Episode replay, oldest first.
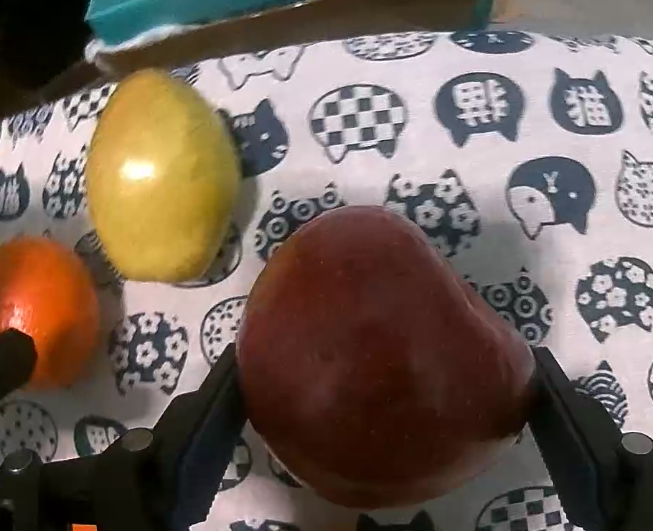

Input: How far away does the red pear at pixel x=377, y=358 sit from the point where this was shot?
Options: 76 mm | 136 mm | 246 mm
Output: 76 mm
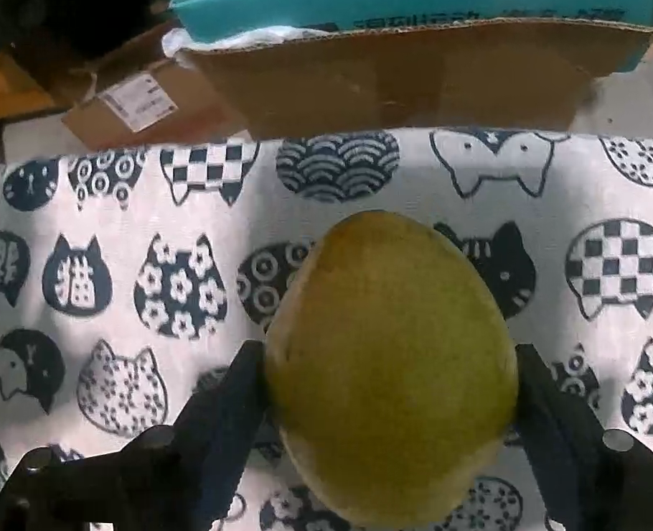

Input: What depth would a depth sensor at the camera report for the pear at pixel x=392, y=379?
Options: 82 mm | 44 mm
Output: 82 mm
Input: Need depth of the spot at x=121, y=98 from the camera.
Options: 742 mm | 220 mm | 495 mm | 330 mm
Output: 495 mm
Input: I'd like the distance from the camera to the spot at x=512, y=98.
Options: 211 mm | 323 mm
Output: 323 mm
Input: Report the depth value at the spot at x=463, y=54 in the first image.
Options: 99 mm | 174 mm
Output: 174 mm
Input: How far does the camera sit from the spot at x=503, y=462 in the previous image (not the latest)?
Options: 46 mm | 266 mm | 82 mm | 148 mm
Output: 148 mm
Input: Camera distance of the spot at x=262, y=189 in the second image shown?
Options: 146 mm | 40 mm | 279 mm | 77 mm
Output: 146 mm
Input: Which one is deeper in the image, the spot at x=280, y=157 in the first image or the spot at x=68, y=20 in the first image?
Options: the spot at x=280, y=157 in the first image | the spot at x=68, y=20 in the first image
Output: the spot at x=68, y=20 in the first image
